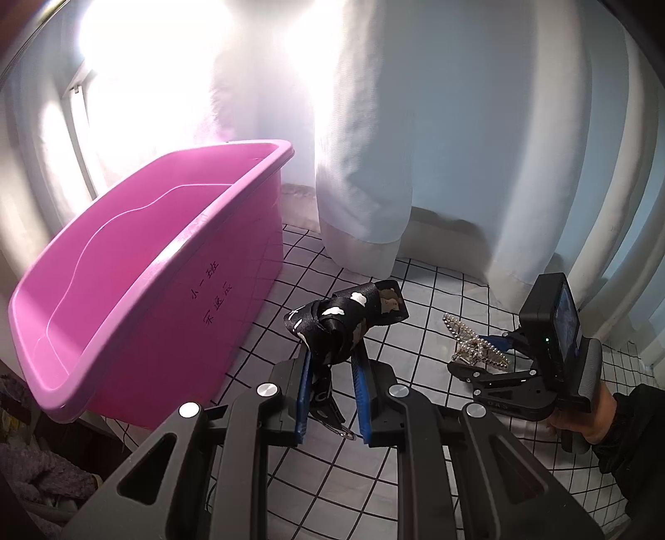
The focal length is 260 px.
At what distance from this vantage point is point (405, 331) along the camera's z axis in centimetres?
31.3

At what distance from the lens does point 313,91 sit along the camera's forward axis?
28.3cm

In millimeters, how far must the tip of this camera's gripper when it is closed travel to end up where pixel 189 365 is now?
144

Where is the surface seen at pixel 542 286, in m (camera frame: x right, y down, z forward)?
(0.179, 0.006, 0.163)

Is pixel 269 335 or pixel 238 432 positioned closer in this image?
pixel 238 432

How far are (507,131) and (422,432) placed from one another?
33.2cm

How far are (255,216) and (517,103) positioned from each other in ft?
1.090

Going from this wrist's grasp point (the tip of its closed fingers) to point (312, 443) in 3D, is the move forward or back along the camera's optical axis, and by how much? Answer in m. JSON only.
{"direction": "forward", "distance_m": 0.089}

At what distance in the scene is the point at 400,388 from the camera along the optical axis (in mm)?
79

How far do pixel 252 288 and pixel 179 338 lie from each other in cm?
12.9

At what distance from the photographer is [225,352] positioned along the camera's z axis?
25.2cm

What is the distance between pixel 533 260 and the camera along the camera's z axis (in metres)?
0.254

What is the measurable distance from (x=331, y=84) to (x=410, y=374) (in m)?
0.333

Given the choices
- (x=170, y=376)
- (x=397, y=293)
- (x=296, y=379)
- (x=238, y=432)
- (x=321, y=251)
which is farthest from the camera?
(x=321, y=251)

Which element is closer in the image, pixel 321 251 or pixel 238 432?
pixel 238 432

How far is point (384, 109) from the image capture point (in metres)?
0.209

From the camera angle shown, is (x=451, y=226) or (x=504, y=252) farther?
(x=451, y=226)

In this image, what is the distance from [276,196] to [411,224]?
0.688 feet

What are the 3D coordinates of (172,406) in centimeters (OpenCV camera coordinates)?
(-14.1, 11.3, 17.1)

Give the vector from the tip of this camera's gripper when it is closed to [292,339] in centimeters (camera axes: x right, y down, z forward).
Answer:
(-5.0, 4.1, 17.6)

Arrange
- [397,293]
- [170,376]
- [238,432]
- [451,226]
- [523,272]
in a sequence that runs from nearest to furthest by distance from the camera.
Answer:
[238,432] → [397,293] → [170,376] → [523,272] → [451,226]

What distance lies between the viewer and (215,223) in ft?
0.541

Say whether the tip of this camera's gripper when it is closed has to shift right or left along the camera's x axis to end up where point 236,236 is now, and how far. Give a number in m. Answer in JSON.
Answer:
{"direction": "left", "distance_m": 0.088}

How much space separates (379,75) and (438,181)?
181mm

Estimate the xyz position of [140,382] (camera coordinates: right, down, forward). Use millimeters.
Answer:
(-133, 72, 128)

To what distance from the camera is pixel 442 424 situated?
6.4cm

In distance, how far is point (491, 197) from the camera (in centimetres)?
29.3
